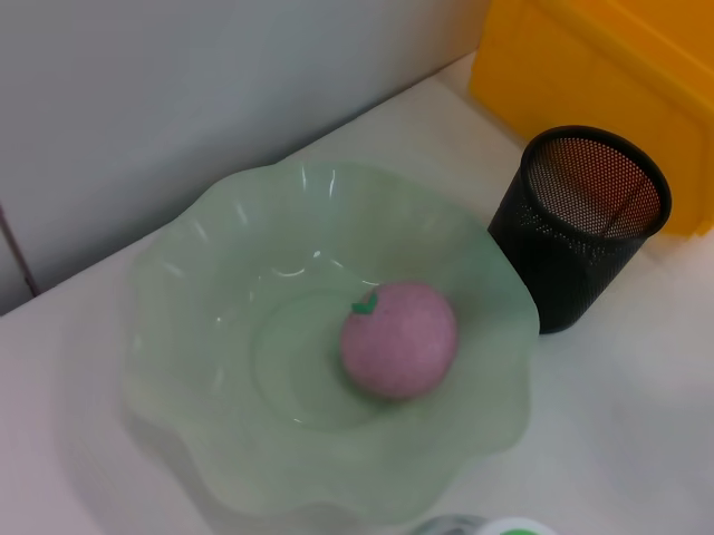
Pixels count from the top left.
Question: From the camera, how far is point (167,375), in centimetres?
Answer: About 35.1 cm

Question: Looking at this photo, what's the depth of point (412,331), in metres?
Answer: About 0.359 m

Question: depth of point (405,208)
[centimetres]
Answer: About 42.2 cm

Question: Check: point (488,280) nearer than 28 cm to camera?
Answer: No

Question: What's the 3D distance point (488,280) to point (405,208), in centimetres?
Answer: About 6.8 cm

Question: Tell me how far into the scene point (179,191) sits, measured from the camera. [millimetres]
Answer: About 454 mm

